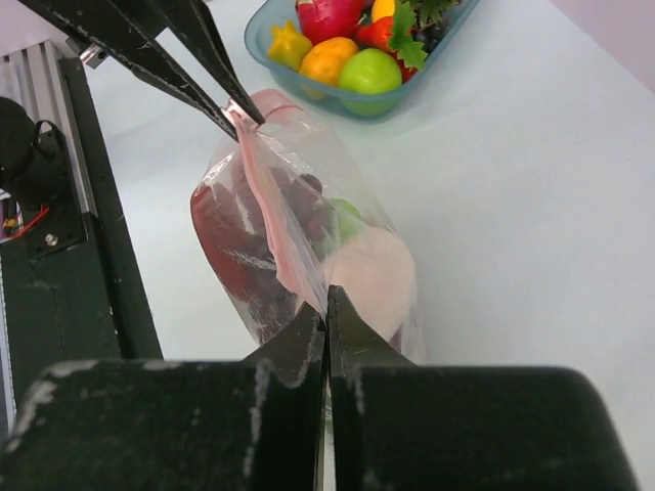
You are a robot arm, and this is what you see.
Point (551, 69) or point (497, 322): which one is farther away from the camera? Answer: Point (551, 69) is farther.
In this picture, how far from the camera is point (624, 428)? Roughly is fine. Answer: Its depth is about 37 cm.
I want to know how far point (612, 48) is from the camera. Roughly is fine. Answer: Around 55 cm.
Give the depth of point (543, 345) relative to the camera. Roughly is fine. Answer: 41 cm.
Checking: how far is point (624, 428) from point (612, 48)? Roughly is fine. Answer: Roughly 49 cm.
